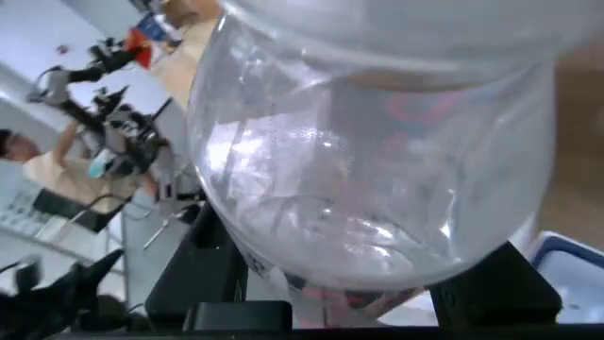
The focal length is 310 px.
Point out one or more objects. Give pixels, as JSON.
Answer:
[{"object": "bottle", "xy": [378, 161]}]

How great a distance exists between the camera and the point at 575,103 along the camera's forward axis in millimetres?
462

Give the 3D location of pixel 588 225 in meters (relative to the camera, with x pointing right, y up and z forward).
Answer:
(0.349, -0.070, 0.369)

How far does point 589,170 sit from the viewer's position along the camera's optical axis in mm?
402

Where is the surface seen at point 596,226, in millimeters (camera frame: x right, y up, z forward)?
(354, -70, 364)

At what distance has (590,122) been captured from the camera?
436 mm

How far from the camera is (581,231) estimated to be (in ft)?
1.212

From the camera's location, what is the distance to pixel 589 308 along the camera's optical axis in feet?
0.925

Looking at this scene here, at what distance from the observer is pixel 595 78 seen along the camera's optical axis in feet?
1.463

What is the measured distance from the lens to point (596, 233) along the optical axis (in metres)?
0.359

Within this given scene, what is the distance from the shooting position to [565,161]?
16.74 inches
